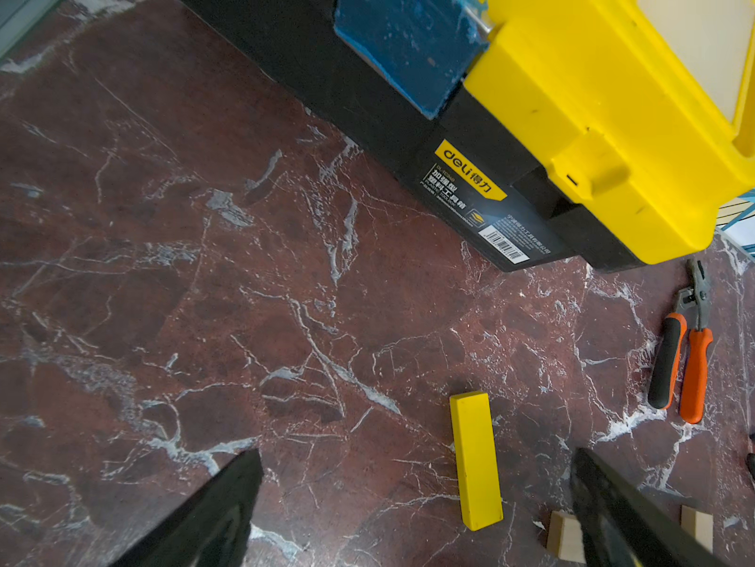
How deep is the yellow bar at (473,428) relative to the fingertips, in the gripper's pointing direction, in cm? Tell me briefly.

11.3 centimeters forward.

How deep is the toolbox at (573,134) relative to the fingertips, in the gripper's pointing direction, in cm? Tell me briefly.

9.0 centimeters forward.

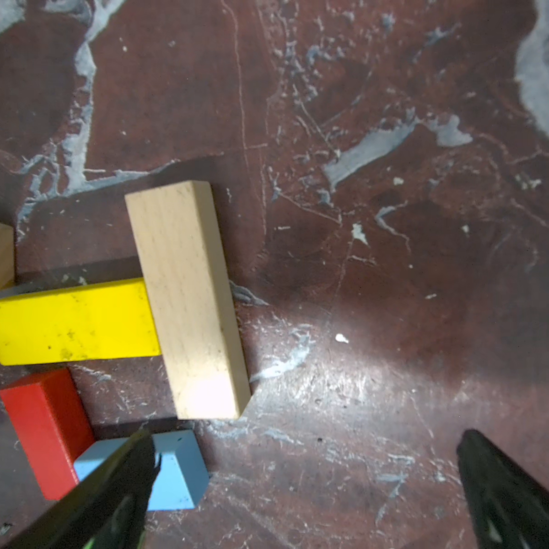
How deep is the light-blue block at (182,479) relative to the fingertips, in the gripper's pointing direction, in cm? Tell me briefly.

2.2 centimeters forward.

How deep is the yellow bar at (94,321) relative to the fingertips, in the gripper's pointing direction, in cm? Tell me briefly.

4.6 centimeters forward.

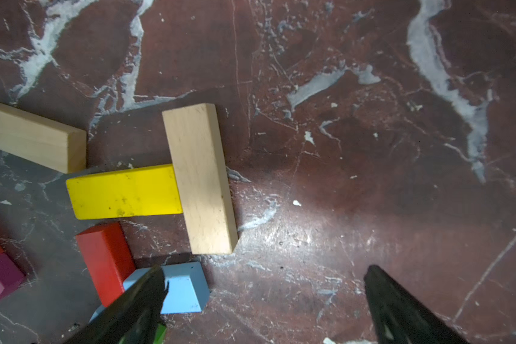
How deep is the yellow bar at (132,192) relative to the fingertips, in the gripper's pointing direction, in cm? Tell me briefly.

5.2 centimeters forward.

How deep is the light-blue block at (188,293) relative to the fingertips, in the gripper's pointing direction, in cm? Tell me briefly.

2.7 centimeters forward.

